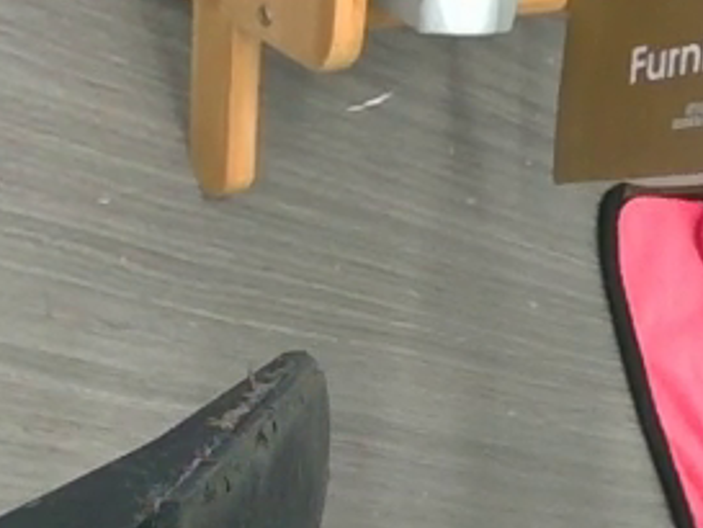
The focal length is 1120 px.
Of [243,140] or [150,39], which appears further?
[150,39]

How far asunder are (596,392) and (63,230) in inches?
9.33

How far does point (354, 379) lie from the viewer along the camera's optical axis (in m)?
0.44

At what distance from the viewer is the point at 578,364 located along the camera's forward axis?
1.628 ft

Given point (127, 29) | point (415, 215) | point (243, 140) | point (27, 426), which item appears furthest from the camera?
point (415, 215)

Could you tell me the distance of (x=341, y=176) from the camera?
0.47 m

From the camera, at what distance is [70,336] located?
0.40 meters

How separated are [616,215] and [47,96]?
0.26 meters

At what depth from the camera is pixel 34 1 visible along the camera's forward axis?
432 mm

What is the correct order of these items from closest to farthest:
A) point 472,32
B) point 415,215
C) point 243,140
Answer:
point 472,32, point 243,140, point 415,215

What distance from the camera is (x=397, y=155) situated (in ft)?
1.59

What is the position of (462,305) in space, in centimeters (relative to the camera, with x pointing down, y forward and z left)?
(1.8, 47.8, -4.9)

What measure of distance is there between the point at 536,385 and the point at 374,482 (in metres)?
0.09

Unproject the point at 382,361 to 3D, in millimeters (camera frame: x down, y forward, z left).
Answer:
(39, 451, -14)

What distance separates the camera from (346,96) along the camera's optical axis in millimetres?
484

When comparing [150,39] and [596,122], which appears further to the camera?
[150,39]

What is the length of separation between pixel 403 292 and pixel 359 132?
7.2 centimetres

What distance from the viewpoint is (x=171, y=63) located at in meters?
0.45

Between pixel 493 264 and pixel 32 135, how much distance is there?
0.640 ft

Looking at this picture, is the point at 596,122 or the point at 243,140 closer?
the point at 596,122

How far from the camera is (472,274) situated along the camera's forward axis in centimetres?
48.5

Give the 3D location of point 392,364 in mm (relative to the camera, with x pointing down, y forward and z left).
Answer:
(40, 453, -18)

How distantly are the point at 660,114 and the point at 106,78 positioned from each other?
0.677ft
